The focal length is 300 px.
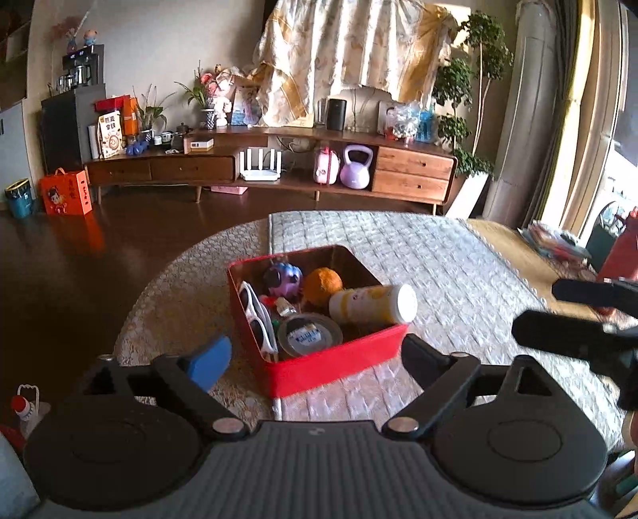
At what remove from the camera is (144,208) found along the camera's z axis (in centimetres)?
174.5

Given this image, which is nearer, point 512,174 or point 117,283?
point 117,283

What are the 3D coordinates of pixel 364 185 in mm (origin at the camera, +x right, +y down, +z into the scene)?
(295, -490, 1768)

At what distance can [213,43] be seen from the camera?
1.49 metres

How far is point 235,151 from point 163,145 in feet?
1.85

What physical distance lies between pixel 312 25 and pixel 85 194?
185.9 cm

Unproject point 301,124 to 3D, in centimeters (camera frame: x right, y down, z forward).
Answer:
(-9.5, -91.2, 178.0)

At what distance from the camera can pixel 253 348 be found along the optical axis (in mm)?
302

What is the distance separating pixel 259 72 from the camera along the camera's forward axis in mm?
1548

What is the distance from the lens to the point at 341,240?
1.954 feet

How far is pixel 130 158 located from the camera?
5.176 ft

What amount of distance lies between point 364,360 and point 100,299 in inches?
49.30

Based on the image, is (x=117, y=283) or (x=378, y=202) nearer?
(x=117, y=283)

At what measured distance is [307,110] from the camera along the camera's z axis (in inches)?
65.84

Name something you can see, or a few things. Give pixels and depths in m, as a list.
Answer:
- round tape tin (309, 335): 0.326 m
- quilted grey mat (439, 260): 0.575 m
- white cap (406, 304): 0.315 m
- long sideboard (279, 164): 1.809 m
- red tin box (339, 367): 0.314 m
- purple toy (281, 278): 0.397 m

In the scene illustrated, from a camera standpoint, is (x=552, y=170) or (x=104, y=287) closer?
(x=104, y=287)

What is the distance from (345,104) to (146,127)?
4.642 ft

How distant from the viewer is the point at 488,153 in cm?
175.1
